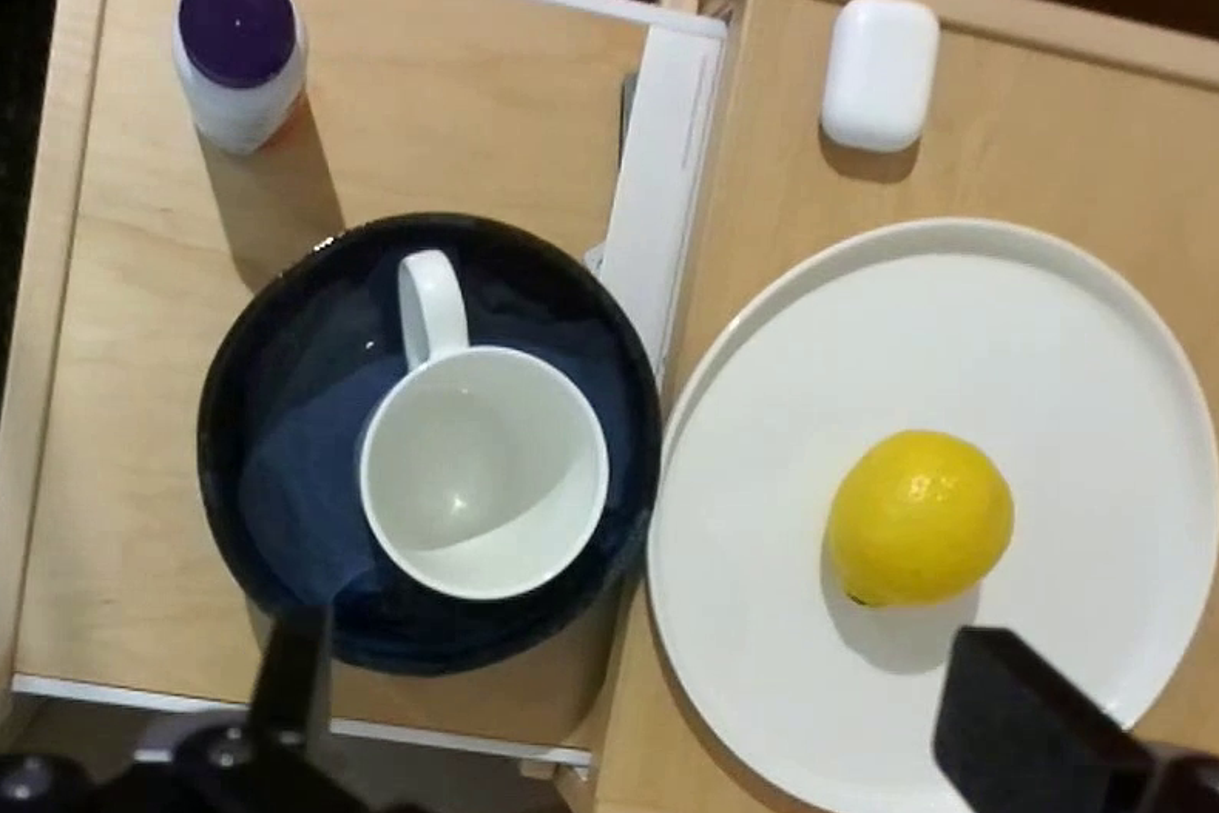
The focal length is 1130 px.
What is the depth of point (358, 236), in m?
0.440
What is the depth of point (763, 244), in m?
0.479
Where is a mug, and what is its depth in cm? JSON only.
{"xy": [480, 472], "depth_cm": 47.4}
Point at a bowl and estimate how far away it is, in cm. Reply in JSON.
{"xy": [297, 457], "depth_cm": 49.9}
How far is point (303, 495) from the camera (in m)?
0.500
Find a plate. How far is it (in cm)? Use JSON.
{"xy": [1091, 366], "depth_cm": 49.5}
